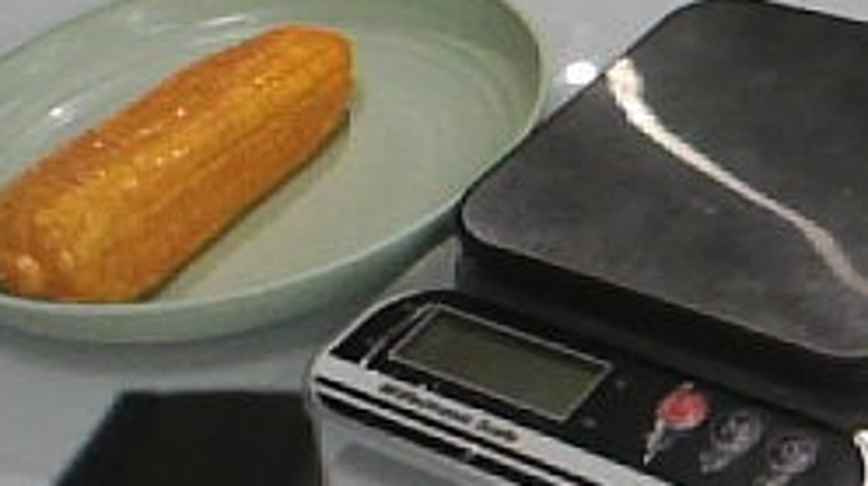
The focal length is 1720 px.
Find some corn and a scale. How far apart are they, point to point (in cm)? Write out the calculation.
Corn: pixel (106, 215), depth ~ 46.5 cm
Scale: pixel (687, 333), depth ~ 41.2 cm
Gap in the image plane ~ 15.8 cm
Depth gap = 46.5 - 41.2 = 5.3 cm
Straight-line distance = sqrt(gap in the image plane**2 + depth gap**2) = sqrt(15.8**2 + 5.3**2) = 16.7 cm
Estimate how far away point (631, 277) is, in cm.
42.0
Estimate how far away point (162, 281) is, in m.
0.489
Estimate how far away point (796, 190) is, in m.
0.446
